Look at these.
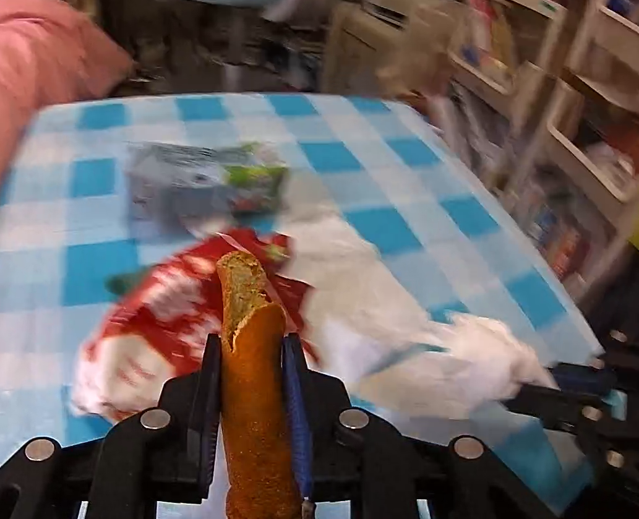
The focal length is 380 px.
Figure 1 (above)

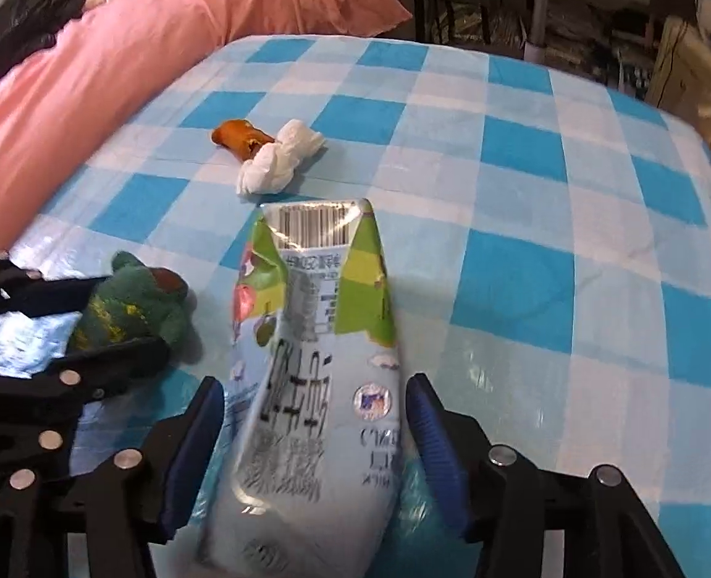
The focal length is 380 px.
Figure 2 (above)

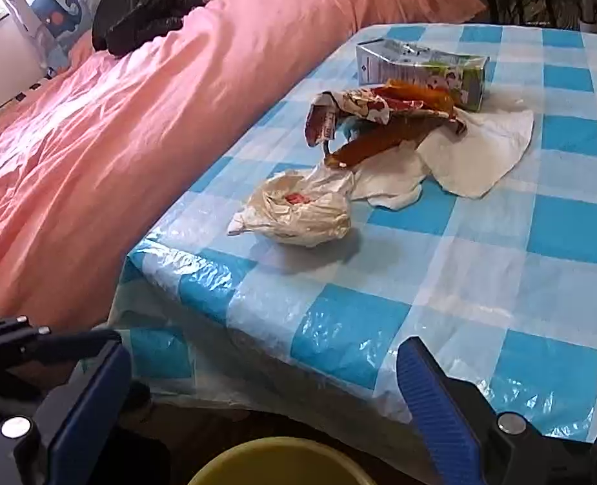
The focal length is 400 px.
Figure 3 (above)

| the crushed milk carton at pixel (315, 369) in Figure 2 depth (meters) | 0.109 |
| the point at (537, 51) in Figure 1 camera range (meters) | 0.779 |
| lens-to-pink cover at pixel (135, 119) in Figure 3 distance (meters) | 0.447 |
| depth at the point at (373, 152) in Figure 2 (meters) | 0.220 |
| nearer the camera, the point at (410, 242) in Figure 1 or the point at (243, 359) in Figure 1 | point at (243, 359) in Figure 1 |
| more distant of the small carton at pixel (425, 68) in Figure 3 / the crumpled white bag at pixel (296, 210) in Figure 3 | small carton |
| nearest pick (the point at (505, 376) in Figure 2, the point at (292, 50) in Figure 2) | point at (505, 376) in Figure 2 |
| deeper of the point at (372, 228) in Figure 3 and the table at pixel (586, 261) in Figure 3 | point at (372, 228) in Figure 3 |
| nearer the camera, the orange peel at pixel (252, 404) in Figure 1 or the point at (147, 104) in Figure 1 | orange peel at pixel (252, 404) in Figure 1 |
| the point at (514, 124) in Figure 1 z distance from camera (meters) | 0.839 |
